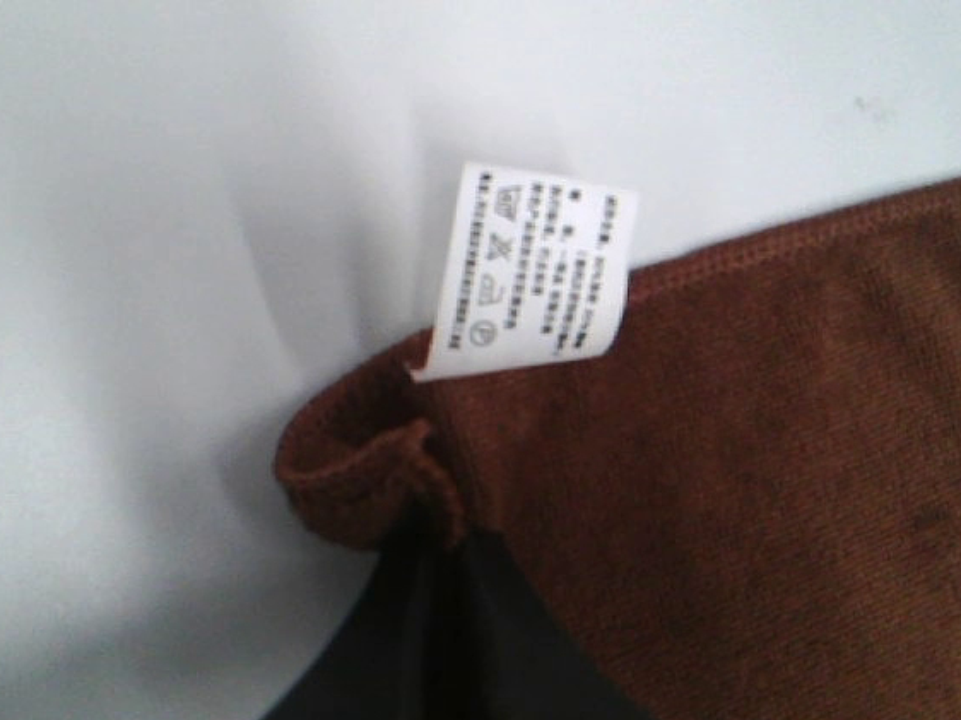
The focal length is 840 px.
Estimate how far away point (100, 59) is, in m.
0.116
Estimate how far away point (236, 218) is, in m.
0.119
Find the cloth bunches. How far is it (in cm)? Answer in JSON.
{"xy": [354, 479], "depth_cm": 11.3}
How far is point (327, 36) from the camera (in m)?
0.124
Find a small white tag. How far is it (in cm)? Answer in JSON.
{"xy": [527, 274], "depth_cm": 11.5}
